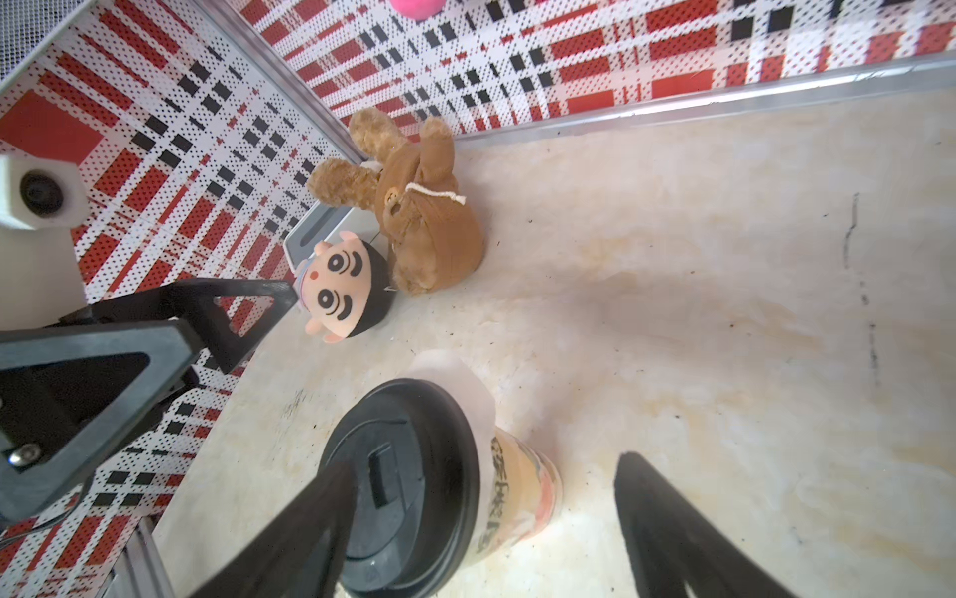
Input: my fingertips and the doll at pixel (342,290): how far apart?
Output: Approx. 37.1 centimeters.
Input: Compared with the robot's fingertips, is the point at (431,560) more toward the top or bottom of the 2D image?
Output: Bottom.
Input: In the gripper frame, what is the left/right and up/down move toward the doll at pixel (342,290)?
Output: Left 17.7 centimeters, down 9.4 centimeters.
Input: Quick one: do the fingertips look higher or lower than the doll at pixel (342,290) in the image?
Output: Lower.
